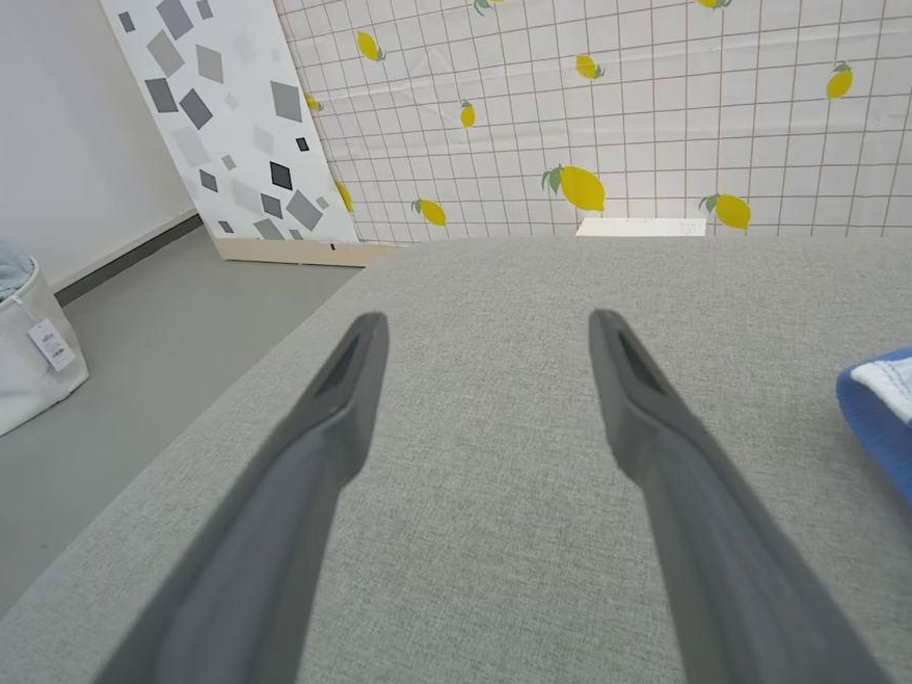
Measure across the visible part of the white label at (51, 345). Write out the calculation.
Actual size ≈ 10.9 cm
Opposite edges: (36, 324), (67, 366)
Size in the image = √((67 - 36)² + (366 - 324)²) = 52 px
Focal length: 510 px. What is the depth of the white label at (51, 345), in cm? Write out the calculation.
Depth = focal length × actual size / size in the image = 510 × 10.9 / 52 = 106.9 cm
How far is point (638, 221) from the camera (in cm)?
94.3
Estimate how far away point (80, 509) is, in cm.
82.6
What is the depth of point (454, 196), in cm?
110.1
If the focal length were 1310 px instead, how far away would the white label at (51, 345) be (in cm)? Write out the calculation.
Depth = focal length × actual size / size in the image = 1310 × 10.9 / 52 = 274.6 cm
